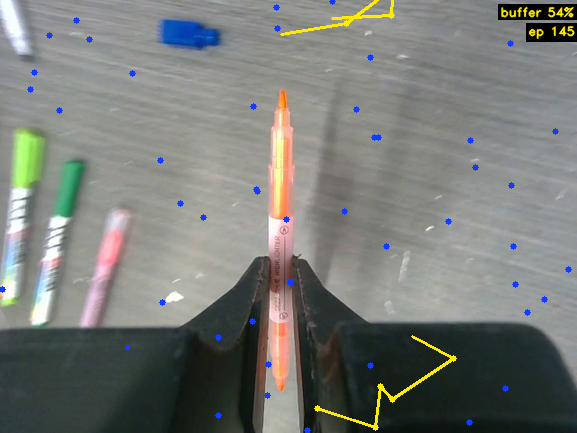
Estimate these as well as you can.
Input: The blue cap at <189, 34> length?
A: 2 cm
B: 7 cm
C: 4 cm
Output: C
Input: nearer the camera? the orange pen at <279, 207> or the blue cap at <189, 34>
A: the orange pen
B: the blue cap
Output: A
